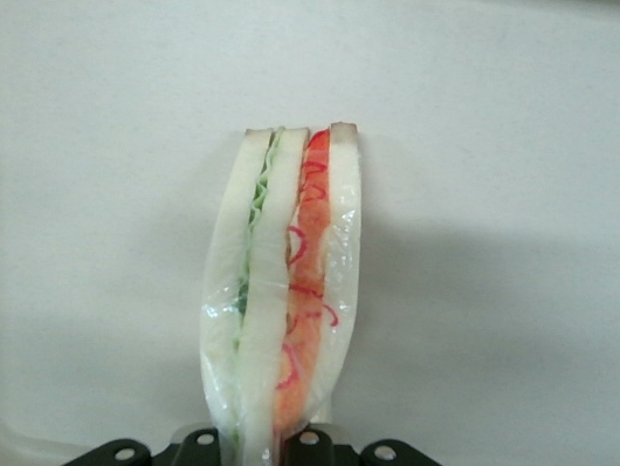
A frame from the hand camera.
### depth from camera for the spot at (x=406, y=418)
I need it in inches.
8.9

### Report the point-to-point distance between the spot at (x=406, y=418) and the sandwich at (x=282, y=312). I need it in inches.
5.0

### I need to know if the sandwich at (x=282, y=312) is closer than 10 in to the camera.
Yep.

### Estimate how far from the lens the spot at (x=388, y=310) is. I need it in inches.
8.4

### Pick the nearer of the spot at (x=54, y=391) and the spot at (x=279, y=163).
spot at (x=279, y=163)

### How far back from the lens is the spot at (x=287, y=18) (inches)?
7.5

### Give me the depth of the spot at (x=415, y=328). I need it in inches.
8.5

